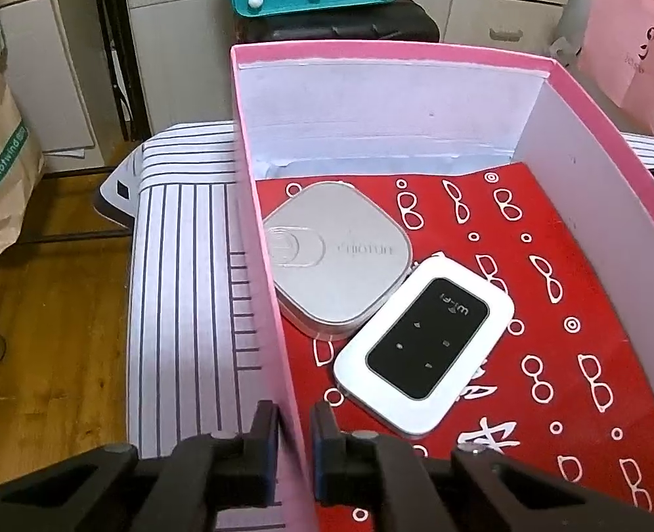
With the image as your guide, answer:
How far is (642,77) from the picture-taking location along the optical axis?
0.813 m

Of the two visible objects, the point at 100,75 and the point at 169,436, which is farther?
the point at 100,75

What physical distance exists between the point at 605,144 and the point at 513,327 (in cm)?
12.2

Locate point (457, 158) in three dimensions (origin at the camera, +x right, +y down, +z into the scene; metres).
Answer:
(0.092, -0.076, 0.332)

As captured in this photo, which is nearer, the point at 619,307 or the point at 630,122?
the point at 619,307

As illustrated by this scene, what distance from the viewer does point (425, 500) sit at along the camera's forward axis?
7.5cm

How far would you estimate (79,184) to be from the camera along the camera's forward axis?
1.212 meters

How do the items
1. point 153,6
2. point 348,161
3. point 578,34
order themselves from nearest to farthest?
point 348,161, point 153,6, point 578,34

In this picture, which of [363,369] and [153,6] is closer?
[363,369]

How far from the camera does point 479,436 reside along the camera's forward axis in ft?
0.730

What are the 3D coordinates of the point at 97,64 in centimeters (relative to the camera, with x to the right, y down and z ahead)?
(-57.6, -53.1, 109.3)

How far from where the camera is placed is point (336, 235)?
25.7cm

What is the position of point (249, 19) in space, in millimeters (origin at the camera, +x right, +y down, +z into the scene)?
(-126, -433, 778)

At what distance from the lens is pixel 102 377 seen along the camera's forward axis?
90.7 centimetres

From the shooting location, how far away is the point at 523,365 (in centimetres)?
24.5

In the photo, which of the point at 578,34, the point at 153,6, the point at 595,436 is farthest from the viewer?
the point at 578,34

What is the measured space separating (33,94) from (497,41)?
1.176 meters

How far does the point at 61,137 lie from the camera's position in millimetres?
1124

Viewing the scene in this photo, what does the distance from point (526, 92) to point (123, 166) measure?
320 mm

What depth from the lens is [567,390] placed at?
23.4cm

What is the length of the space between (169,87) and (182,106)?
0.061 m

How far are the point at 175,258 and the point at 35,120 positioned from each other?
1.080 metres

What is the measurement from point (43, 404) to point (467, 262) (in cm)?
91.6
